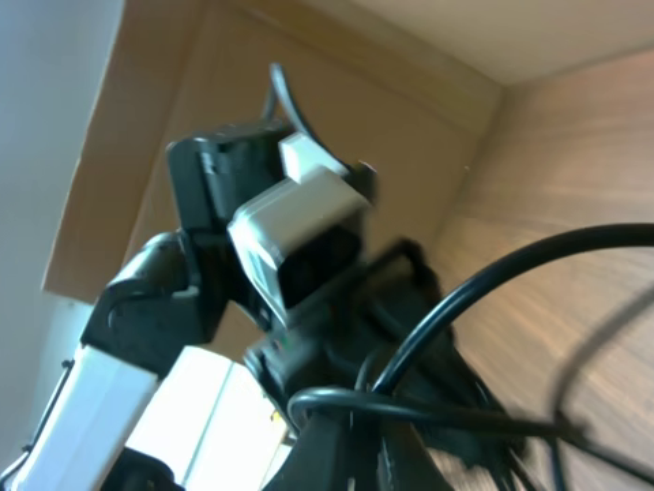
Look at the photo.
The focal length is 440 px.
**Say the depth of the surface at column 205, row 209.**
approx. 25.7 centimeters

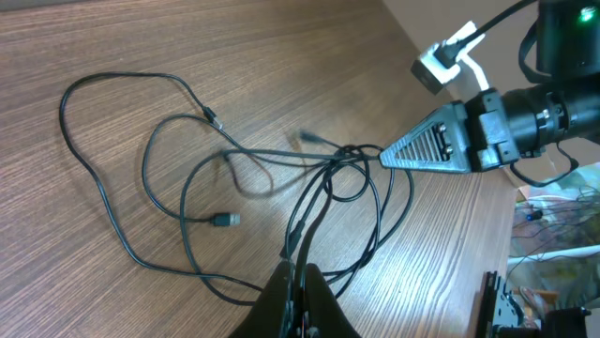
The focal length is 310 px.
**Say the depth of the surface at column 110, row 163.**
approx. 29.9 centimeters

